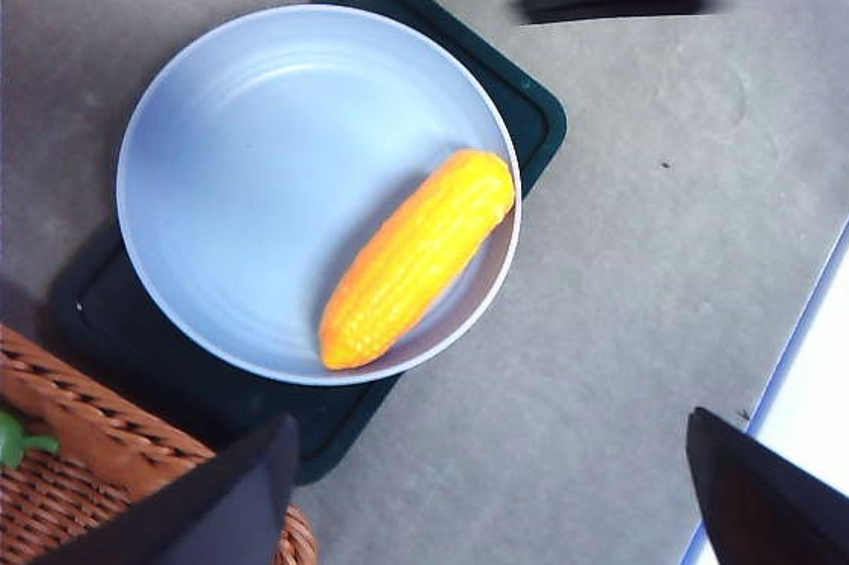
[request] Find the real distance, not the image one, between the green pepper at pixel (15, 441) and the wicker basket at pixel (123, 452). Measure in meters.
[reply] 0.045
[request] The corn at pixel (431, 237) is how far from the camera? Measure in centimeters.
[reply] 35.0
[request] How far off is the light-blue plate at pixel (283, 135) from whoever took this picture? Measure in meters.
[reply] 0.384
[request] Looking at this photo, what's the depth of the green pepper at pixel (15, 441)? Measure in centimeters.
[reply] 29.2
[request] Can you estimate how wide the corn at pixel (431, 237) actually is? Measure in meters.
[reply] 0.046
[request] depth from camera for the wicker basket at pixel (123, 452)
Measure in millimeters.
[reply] 295
